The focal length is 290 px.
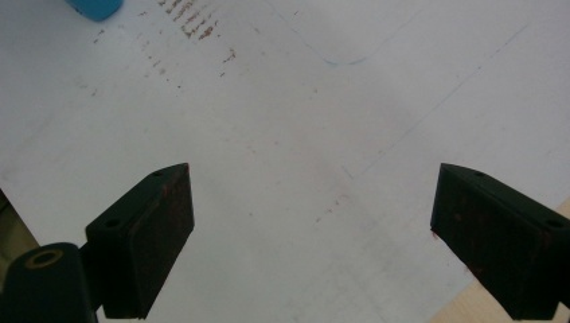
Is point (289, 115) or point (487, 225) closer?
point (487, 225)

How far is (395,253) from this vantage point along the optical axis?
0.823ft

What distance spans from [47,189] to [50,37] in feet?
0.52

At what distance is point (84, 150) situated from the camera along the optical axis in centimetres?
28.4

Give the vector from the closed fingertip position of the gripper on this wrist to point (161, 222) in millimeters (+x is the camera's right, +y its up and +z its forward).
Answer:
(-41, -10, -36)

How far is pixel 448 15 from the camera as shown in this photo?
272mm

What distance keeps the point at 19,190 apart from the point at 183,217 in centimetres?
29.9

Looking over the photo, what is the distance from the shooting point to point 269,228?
26.1 cm

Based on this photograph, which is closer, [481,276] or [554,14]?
[481,276]

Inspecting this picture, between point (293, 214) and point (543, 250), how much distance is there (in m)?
0.21

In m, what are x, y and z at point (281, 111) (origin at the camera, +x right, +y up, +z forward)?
(-0.002, 0.047, 0.273)

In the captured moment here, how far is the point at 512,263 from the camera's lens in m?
0.07

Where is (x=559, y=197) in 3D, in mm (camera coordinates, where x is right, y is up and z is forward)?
(234, -30, 246)

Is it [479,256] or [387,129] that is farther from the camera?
[387,129]

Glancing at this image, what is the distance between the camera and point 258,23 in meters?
0.28

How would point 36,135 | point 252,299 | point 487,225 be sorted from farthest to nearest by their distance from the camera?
point 36,135 → point 252,299 → point 487,225

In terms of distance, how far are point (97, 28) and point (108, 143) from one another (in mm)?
121

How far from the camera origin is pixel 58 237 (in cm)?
27.5

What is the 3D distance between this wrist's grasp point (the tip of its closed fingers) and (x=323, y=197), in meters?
0.15

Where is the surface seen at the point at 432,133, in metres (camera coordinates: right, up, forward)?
(0.132, 0.025, 0.260)

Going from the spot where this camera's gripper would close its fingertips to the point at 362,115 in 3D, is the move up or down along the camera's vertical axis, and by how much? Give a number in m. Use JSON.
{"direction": "up", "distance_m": 0.049}

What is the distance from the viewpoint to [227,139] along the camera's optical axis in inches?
10.78

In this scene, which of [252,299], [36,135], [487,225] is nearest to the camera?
[487,225]

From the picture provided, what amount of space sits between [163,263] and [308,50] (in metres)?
0.25

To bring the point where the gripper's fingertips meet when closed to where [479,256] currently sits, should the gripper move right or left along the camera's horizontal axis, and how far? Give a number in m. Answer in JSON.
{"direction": "right", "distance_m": 0.043}

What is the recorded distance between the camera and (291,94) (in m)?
0.28

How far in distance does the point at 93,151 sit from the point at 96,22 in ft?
0.44
